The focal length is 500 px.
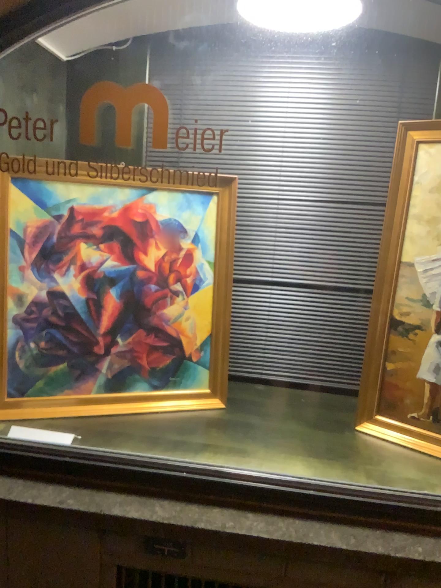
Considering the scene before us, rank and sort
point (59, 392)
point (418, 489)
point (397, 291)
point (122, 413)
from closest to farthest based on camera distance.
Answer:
point (418, 489)
point (122, 413)
point (397, 291)
point (59, 392)

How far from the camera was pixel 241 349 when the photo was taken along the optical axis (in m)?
1.83

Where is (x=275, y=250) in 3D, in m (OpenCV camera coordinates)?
(0.15, -0.10, 1.32)

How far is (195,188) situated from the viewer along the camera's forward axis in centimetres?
133

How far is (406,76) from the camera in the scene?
2.01m

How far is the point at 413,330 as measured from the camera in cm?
174

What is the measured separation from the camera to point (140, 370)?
1.83 m

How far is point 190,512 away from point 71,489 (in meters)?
0.34

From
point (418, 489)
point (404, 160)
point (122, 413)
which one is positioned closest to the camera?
point (404, 160)

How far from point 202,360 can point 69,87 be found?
1.33 metres

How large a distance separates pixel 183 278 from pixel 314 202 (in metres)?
0.54

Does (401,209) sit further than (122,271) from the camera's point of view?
No

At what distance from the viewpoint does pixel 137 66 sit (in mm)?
2082

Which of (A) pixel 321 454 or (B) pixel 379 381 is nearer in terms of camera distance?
(A) pixel 321 454

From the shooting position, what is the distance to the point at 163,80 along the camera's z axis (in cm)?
201

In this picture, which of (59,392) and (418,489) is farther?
(59,392)

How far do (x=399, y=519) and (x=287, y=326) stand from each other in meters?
0.72

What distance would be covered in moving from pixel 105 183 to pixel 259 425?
1.03 metres

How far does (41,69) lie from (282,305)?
4.33 feet

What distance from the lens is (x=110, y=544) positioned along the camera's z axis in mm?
1402

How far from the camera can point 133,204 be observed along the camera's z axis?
1.84 m

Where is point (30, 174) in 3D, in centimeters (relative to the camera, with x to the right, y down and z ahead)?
(-52, -31, 137)

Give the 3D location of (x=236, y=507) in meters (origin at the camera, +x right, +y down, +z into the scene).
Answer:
(0.05, 0.61, 1.37)
